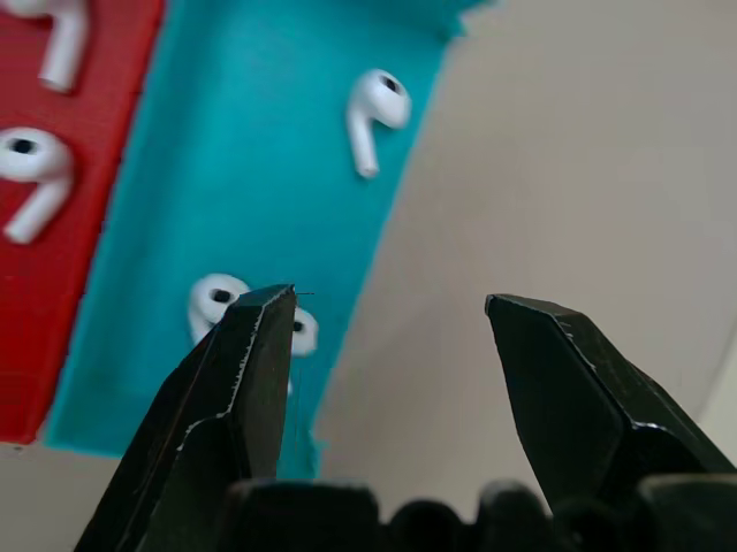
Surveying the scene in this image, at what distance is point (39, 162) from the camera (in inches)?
4.54

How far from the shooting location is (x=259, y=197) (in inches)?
5.51

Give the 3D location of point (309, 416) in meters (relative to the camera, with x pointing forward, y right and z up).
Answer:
(0.154, -0.018, -0.048)

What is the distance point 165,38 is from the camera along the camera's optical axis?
11.2cm

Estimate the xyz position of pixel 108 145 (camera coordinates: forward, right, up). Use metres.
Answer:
(0.123, -0.070, 0.036)

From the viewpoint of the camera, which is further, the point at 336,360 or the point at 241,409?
the point at 336,360

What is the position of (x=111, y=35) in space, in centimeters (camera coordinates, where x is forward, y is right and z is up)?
(11.8, -6.7, 6.4)

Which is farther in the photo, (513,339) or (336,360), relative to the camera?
(336,360)

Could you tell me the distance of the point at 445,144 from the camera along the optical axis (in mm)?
150

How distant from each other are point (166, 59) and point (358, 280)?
0.275 feet

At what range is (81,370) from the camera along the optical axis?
0.388 ft

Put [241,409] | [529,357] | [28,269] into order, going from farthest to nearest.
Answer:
[28,269]
[529,357]
[241,409]

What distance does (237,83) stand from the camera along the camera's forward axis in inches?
5.18

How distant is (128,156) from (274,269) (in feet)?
0.173

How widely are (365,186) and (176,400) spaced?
0.331 feet

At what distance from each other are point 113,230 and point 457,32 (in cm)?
11.9

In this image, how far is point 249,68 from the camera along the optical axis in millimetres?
132

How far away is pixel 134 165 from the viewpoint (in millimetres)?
116

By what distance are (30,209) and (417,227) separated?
0.367 feet

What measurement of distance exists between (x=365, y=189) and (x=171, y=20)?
7.1 centimetres

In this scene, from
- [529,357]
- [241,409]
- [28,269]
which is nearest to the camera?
[241,409]

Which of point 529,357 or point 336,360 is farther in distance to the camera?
point 336,360

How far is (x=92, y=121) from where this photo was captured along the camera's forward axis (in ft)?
0.399
